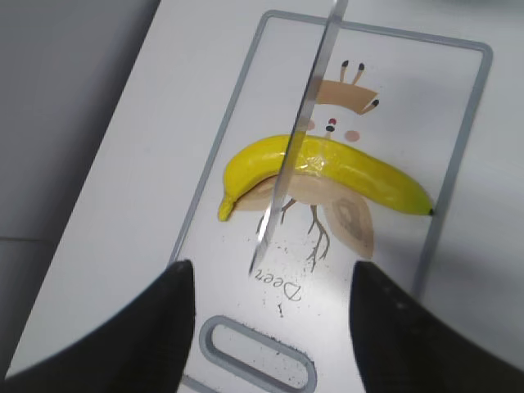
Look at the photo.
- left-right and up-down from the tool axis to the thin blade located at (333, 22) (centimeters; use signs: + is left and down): -6.2, -8.3
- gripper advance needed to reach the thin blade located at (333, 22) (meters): 0.318
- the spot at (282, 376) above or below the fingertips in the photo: below
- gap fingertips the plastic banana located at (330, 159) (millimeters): 236
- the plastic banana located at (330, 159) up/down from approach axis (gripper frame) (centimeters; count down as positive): 2.7
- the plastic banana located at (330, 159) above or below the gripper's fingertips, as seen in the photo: above
